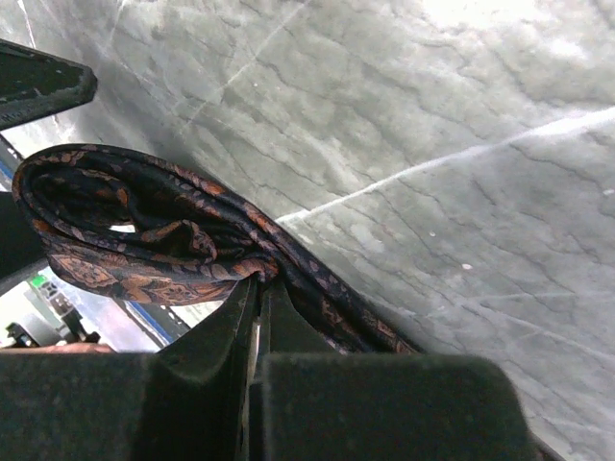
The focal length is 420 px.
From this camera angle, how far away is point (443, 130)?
0.255 ft

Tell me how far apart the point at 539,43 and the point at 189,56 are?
82mm

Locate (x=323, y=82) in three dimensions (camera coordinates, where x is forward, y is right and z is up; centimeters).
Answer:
(8.7, 0.3, 3.1)

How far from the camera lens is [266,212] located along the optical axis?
132 mm

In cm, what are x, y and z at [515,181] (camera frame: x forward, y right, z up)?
(7.6, 3.6, 0.9)

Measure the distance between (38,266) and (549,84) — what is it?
18.0 centimetres

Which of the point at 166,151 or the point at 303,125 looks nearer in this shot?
the point at 303,125

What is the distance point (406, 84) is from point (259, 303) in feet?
0.217

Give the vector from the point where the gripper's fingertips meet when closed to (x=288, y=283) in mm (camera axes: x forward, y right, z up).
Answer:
(-15, 10, 1)

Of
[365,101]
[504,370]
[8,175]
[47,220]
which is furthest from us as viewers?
[8,175]

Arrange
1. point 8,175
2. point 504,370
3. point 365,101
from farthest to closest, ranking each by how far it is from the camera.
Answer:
point 8,175 > point 504,370 > point 365,101

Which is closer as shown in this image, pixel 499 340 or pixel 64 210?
pixel 499 340

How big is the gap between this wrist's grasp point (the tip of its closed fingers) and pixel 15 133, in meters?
0.237

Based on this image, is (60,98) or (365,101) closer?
(365,101)

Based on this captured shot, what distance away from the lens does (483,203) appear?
8.2 centimetres

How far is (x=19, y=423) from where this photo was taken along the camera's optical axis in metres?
0.028

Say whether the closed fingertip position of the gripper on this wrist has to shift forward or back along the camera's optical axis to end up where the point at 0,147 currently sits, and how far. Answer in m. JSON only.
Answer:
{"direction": "forward", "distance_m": 0.168}

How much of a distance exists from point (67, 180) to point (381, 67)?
0.113 meters

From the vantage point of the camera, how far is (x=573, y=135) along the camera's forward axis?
65 millimetres

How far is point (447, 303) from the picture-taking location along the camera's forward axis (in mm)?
106

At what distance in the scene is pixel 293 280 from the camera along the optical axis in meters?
0.133

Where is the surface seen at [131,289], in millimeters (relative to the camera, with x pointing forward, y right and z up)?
(143, -62, -21)

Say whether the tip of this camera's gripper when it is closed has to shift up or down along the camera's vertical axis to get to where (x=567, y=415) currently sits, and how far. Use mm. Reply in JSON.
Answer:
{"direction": "down", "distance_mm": 27}

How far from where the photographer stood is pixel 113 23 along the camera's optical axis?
0.393 ft

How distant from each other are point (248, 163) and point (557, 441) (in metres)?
0.112

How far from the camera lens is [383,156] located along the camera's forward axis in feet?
0.294

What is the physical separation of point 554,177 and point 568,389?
56mm
